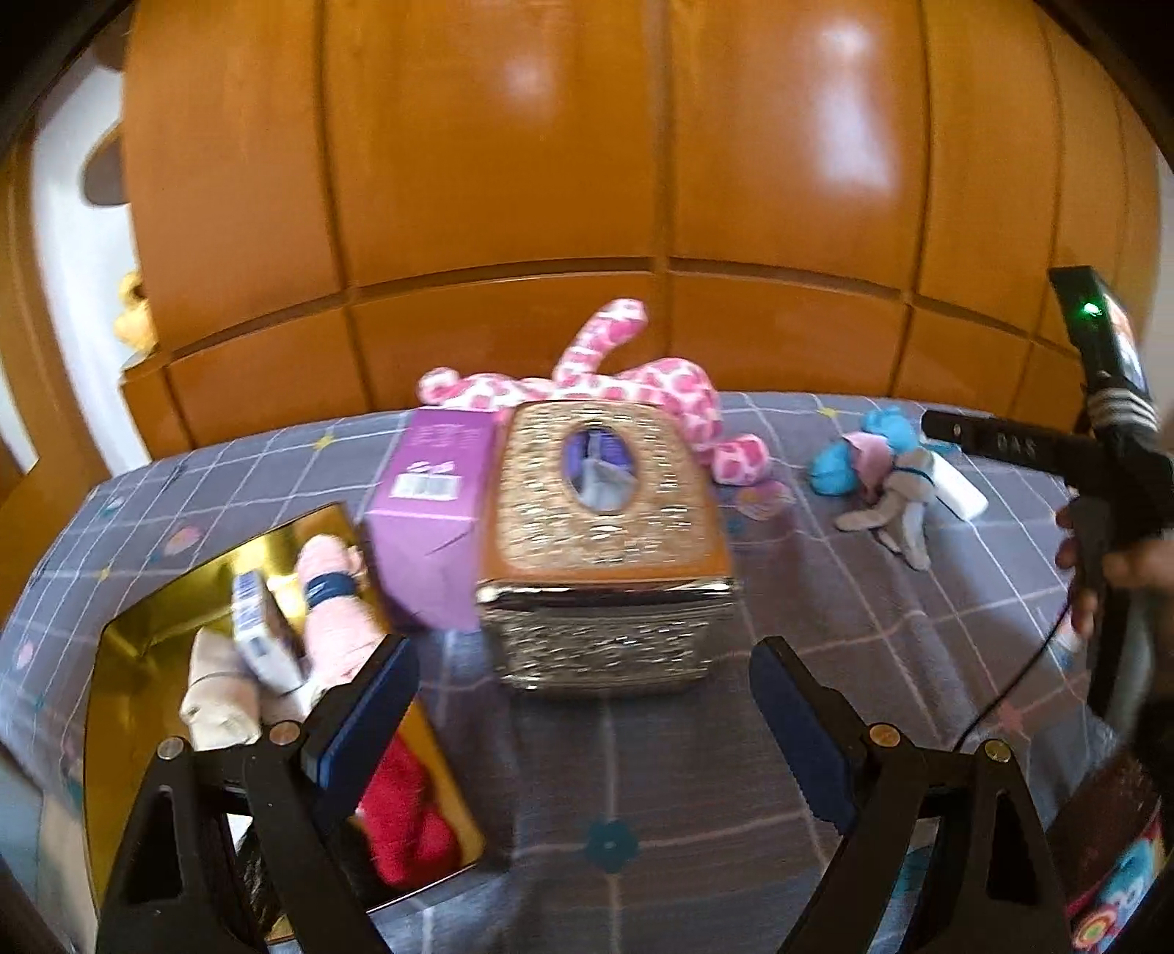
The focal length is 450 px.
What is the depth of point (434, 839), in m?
0.16
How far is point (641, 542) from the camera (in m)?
0.19
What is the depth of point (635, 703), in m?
0.24
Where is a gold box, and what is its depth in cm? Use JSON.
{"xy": [588, 601], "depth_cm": 17.9}
